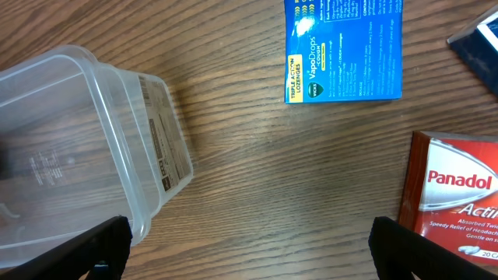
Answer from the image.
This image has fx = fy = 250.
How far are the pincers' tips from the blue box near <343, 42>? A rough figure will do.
15 cm.
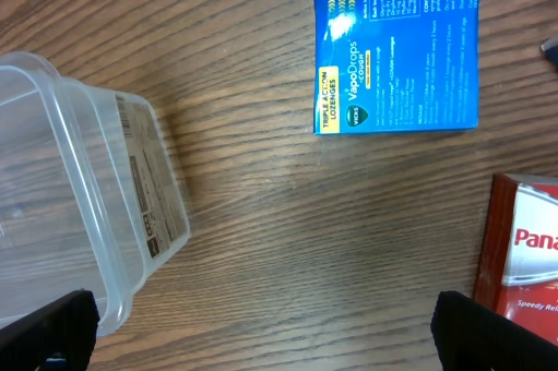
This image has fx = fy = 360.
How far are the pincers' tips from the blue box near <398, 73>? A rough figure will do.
14 cm.
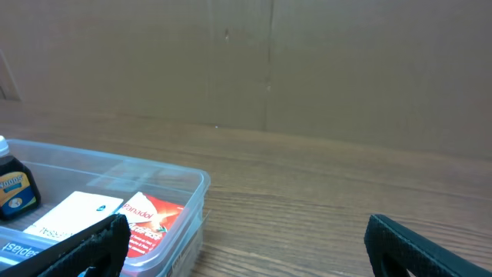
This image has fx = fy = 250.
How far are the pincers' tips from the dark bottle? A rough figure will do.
39 cm.
